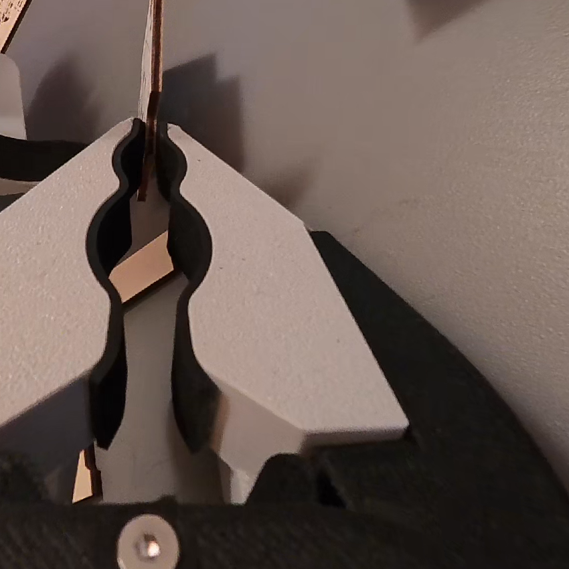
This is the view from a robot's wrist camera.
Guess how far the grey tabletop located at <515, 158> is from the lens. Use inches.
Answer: Somewhere near 4.5 inches.
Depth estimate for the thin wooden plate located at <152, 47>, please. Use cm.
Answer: Looks like 13.1 centimetres.
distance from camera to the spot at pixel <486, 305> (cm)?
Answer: Roughly 11.4 centimetres from the viewpoint.
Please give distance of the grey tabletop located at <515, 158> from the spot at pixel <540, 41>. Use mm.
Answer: The distance is about 24 millimetres.
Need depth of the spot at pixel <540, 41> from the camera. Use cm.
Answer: Close to 11.5 centimetres.
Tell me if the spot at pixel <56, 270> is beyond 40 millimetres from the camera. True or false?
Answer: True
